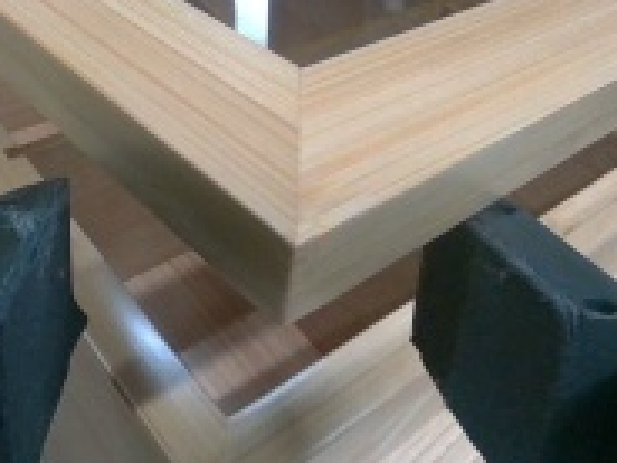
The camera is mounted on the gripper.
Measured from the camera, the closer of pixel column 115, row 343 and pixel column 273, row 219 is pixel column 273, row 219.
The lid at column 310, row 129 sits 8.1 cm from the camera.
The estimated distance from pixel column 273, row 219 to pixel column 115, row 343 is 4.3 cm.
